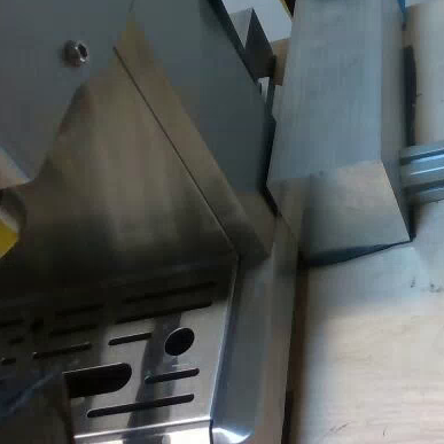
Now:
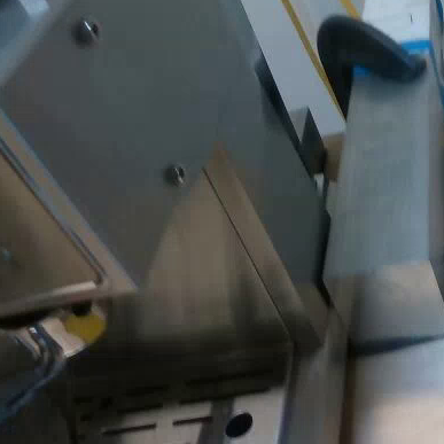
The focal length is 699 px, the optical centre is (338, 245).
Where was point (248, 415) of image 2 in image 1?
[189, 331]
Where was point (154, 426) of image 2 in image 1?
[89, 346]
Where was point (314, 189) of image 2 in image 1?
[259, 94]
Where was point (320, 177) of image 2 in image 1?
[265, 80]
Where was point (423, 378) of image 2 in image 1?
[379, 287]
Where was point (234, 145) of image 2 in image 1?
[154, 28]
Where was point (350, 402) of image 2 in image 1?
[303, 315]
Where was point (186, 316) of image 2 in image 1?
[118, 228]
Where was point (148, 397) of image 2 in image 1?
[84, 318]
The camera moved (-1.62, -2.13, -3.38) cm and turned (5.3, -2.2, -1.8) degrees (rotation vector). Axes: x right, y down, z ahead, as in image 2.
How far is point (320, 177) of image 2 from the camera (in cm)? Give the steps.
Same point in image 1: (265, 80)
Lens distortion: small
With the camera's turn undone = (265, 80) rotated by (-5.3, 2.2, 1.8) degrees = (297, 146)
Shift in y = 146 - 177 = -31 px
Pixels from centre = 146 - 245 = -99 px
Depth = (focal length × move down - pixels from centre × move ahead) / shift = (699 × (-2.13) - (-99) × (-3.38)) / (-31) = (-1488.87 - 334.62) / (-31) = -1823.49 / (-31) = 58.8 cm
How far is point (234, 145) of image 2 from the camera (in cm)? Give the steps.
Same point in image 1: (154, 28)
Lens distortion: small
With the camera's turn undone = (154, 28) rotated by (-5.3, 2.2, 1.8) degrees = (192, 94)
Shift in y = 94 - 145 = -51 px
Pixels from centre = 94 - 245 = -151 px
Depth = (focal length × move down - pixels from centre × move ahead) / shift = (699 × (-2.13) - (-151) × (-3.38)) / (-51) = (-1488.87 - 510.38) / (-51) = -1999.25 / (-51) = 39.2 cm
